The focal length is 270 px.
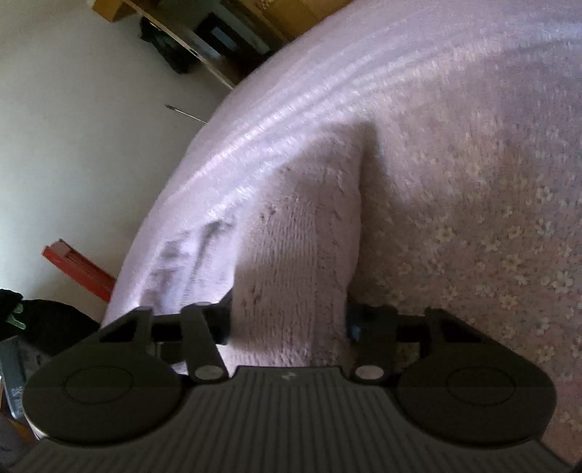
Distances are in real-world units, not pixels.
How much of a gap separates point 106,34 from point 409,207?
10.705 ft

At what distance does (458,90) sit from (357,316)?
214 millimetres

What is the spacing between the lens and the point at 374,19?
1.563 ft

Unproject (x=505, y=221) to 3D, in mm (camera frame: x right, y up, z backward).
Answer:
(117, 3, -114)

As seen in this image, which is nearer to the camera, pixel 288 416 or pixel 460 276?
pixel 288 416

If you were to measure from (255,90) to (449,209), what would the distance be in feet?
2.66

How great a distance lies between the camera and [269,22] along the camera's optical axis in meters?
2.24

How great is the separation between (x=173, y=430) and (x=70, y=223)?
1.90m

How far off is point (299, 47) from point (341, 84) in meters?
0.61

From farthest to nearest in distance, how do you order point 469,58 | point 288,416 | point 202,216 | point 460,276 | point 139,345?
point 202,216 > point 469,58 > point 460,276 > point 139,345 > point 288,416

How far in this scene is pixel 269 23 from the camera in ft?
7.37

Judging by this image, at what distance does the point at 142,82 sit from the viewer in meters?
2.03

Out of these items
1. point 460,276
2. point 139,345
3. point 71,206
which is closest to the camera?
point 139,345

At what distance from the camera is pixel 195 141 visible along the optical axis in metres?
1.02

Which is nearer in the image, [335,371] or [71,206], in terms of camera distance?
[335,371]

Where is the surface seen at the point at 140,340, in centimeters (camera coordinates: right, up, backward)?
(-4.4, -3.3, -6.6)

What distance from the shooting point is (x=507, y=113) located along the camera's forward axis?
0.452 ft

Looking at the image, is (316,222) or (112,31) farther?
(112,31)

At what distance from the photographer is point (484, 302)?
104 millimetres

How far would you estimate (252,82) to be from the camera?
99.9 cm

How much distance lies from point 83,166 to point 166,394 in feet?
6.80

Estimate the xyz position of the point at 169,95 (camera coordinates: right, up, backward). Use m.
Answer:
(-1.171, 1.281, -2.243)

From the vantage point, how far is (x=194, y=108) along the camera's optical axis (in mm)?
2429
